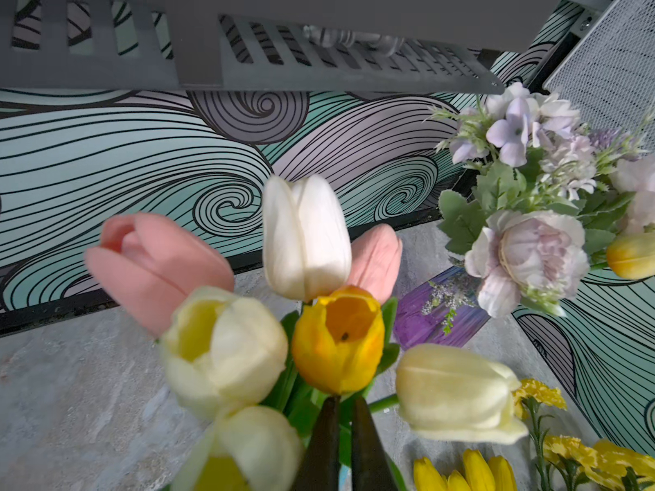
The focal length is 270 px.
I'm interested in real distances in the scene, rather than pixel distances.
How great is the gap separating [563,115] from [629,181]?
8.2cm

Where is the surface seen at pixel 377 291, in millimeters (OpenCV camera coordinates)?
(24, 20, 127)

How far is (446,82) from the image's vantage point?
16.5cm

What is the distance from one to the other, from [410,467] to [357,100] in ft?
1.428

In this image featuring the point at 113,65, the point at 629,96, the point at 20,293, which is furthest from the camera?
the point at 20,293

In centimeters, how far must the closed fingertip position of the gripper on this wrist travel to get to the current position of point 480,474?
35.4

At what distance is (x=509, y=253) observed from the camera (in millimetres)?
161

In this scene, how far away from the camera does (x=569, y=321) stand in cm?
47.2

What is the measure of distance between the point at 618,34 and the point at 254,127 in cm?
42.7

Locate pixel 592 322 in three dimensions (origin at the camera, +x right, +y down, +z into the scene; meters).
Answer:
(0.455, 0.123, 0.439)

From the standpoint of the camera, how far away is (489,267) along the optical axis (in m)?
0.174

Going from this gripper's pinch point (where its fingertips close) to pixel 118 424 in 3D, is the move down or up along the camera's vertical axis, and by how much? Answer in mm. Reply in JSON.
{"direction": "down", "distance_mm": 130}

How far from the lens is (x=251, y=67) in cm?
11.9

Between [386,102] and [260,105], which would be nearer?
[260,105]

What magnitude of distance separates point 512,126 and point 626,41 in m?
0.249

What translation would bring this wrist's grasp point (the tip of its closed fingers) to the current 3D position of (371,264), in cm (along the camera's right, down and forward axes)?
(1.5, -4.4, 3.7)

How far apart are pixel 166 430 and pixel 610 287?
25.72 inches

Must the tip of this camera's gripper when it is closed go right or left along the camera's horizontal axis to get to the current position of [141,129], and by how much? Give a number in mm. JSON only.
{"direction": "left", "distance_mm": 182}

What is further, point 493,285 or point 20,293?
point 20,293

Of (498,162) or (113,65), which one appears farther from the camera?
(498,162)

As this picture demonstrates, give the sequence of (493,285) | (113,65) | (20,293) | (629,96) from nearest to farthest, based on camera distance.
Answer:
1. (113,65)
2. (493,285)
3. (629,96)
4. (20,293)

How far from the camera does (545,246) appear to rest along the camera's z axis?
0.149 meters

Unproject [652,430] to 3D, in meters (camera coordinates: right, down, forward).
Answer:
(0.514, 0.273, 0.395)

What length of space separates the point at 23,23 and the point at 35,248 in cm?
22.1

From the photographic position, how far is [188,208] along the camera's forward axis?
1.204 feet

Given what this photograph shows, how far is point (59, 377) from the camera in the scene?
0.323 metres

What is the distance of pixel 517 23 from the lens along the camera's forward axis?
5.64 inches
